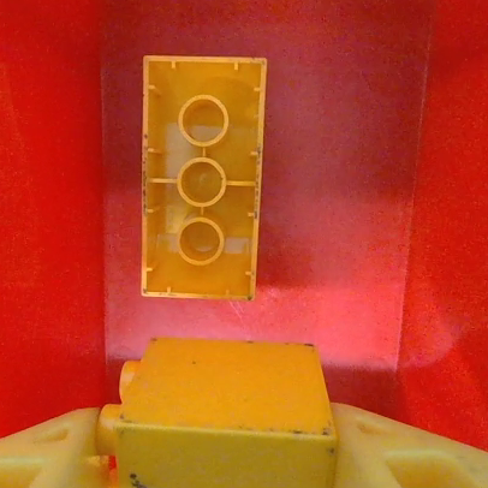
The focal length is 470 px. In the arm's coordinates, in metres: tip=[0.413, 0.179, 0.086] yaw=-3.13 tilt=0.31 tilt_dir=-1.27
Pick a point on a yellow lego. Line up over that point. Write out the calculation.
Yellow lego: pixel (203, 102)
Going straight down, the gripper lands at: (212, 431)
Gap right in the picture: about -0.004 m
Gap up in the picture: about 0.069 m
Picture right, in the arm's axes = (cos(yaw), sin(yaw)) = (cos(-3.13), sin(-3.13)) = (-1.000, -0.012)
Picture up, in the arm's axes = (-sin(yaw), cos(yaw)) = (0.012, -1.000)
Move = gap right * picture right + gap up * picture up = -0.004 * (-1.000, -0.012) + 0.069 * (0.012, -1.000) = (0.005, -0.069) m
Goal = tip + move = (0.413, 0.179) + (0.005, -0.069) = (0.418, 0.110) m
Length of the move = sqrt(0.005^2 + (-0.069)^2) = 0.069 m
Lined up to begin with (within 0.02 m)? 0.069 >= 0.02, so no
